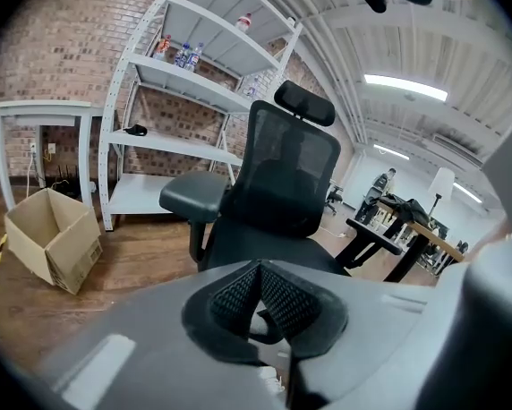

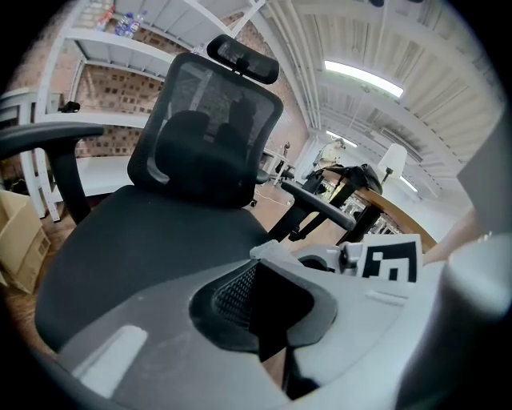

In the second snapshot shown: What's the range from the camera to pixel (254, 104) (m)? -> 0.431
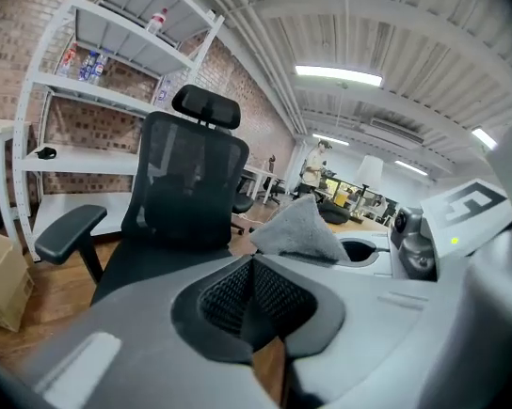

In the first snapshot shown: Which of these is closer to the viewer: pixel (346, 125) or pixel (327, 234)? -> pixel (327, 234)
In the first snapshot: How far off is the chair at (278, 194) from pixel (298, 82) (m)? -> 2.212
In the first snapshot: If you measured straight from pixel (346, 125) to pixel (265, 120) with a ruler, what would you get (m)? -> 4.147
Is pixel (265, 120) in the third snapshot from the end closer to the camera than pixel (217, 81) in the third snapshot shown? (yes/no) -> yes
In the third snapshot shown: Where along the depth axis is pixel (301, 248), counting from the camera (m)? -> 0.129
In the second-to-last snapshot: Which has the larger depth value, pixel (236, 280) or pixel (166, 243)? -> pixel (166, 243)
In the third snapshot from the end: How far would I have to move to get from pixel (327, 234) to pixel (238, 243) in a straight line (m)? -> 1.959
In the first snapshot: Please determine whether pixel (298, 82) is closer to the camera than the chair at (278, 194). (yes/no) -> no
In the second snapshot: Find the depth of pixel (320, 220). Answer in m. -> 0.442
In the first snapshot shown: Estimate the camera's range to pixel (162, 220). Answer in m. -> 0.971
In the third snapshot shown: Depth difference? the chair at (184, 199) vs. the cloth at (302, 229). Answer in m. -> 0.436
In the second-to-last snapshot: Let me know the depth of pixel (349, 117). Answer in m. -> 2.618
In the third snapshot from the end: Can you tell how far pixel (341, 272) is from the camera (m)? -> 0.411
